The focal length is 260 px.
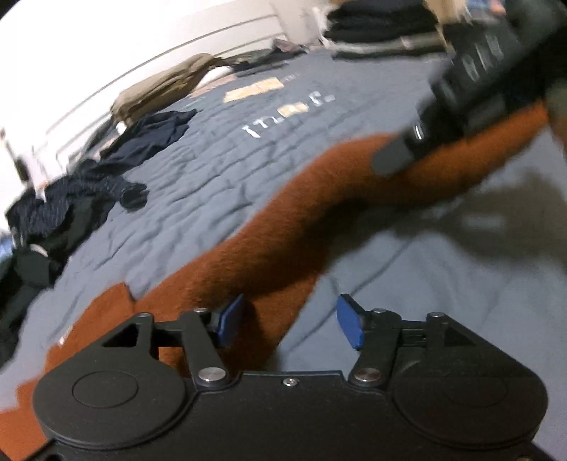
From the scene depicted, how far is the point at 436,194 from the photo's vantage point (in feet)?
0.64

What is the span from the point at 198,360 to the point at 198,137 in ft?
1.74

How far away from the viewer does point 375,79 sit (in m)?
0.50

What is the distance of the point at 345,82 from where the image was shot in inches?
20.84

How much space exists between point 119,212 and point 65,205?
0.412 ft

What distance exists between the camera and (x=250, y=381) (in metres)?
0.06

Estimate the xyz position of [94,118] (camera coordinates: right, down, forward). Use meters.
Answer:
(-1.156, -0.679, 1.127)

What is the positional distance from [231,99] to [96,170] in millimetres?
435

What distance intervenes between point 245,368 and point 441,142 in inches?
6.27

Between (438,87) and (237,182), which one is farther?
(237,182)

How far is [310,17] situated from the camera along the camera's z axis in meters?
1.51

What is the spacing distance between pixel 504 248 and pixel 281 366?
0.584ft

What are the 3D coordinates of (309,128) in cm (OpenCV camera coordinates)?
(2.7, -15.9, 37.9)

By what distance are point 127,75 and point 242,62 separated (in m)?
0.69

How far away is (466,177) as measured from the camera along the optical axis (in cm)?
19.2

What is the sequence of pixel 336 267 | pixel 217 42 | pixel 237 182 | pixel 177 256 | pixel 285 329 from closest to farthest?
pixel 285 329 < pixel 336 267 < pixel 177 256 < pixel 237 182 < pixel 217 42

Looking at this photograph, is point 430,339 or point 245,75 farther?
point 245,75

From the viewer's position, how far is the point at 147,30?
3.410ft

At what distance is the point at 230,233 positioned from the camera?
248 mm

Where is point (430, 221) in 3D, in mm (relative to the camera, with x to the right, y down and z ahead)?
(110, -10, 190)

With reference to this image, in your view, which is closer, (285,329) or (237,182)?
(285,329)

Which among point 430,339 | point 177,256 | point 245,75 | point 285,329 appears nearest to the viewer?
point 430,339

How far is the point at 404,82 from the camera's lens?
0.45m
